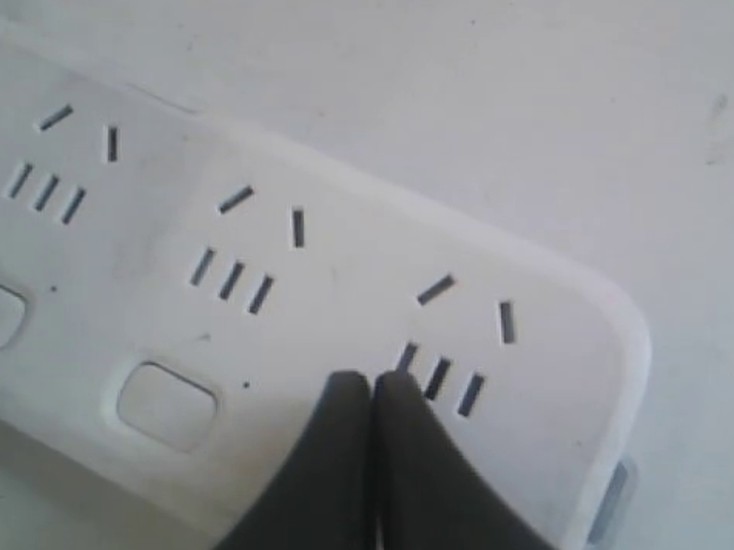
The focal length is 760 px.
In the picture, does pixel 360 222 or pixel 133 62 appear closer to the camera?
pixel 360 222

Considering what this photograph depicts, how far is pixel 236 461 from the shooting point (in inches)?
5.08

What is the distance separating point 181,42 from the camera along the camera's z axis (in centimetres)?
18.6

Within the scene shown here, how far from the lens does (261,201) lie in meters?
0.141

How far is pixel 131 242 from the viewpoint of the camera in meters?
0.141

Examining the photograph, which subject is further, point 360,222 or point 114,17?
point 114,17

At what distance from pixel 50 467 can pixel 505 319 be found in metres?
0.098

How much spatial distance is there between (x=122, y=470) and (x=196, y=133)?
6.3cm

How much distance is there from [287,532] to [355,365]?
5.2 centimetres

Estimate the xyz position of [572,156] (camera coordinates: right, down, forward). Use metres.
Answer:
(0.045, -0.026, 0.169)

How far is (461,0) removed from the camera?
0.183m

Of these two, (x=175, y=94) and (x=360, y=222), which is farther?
(x=175, y=94)

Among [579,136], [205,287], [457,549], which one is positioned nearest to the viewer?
[457,549]

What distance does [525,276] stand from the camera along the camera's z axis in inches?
5.30

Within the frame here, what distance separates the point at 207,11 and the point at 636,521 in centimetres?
15.0

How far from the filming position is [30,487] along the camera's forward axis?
157 millimetres

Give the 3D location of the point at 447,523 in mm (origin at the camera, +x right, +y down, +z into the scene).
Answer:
(9, 27, 83)

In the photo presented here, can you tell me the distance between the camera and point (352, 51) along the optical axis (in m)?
0.181

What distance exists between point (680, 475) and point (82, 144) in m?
0.131

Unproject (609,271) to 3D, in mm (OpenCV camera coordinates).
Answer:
(51, -1, 161)

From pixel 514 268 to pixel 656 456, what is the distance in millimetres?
49

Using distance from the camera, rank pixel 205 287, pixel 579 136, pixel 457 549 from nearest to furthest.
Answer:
1. pixel 457 549
2. pixel 205 287
3. pixel 579 136

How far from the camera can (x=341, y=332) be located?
134mm
